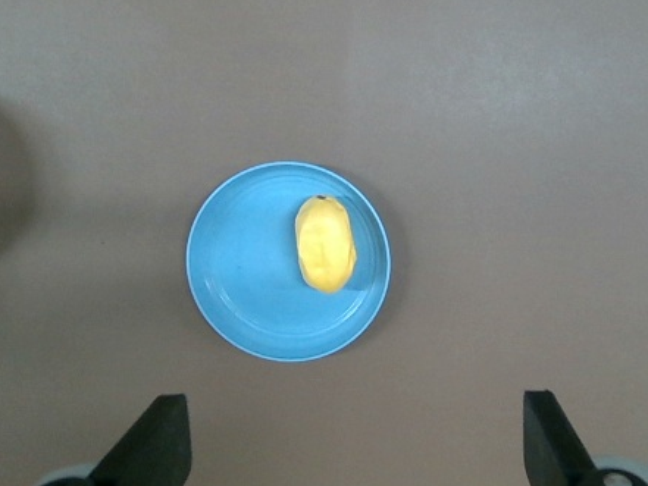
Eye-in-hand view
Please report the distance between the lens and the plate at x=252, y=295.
~57.3 cm.
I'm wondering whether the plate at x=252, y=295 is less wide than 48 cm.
Yep.
